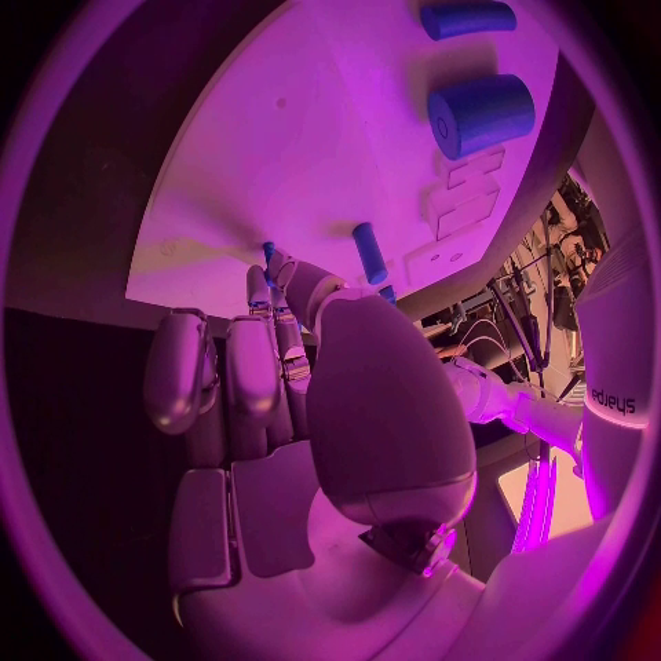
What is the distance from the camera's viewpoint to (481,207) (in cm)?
12.3

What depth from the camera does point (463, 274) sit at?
1.162ft

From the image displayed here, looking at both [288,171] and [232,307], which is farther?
[232,307]

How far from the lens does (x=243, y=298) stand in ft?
0.645

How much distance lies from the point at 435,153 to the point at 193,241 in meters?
0.180

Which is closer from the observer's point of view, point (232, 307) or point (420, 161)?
point (420, 161)

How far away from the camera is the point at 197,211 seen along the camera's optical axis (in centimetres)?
9.0

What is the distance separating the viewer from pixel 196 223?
9.7cm

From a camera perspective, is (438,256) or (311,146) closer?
(311,146)

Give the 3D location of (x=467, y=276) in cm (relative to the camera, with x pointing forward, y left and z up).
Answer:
(36.7, -34.6, 10.5)

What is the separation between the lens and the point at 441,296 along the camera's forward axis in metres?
0.475

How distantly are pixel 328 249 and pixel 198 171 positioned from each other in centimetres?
12.1

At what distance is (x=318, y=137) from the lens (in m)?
0.078

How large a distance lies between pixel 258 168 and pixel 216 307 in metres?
0.152

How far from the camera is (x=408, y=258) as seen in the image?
216mm

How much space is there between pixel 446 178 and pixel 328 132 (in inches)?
3.66

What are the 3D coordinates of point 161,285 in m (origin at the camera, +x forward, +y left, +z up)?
(0.126, 0.147, 0.032)
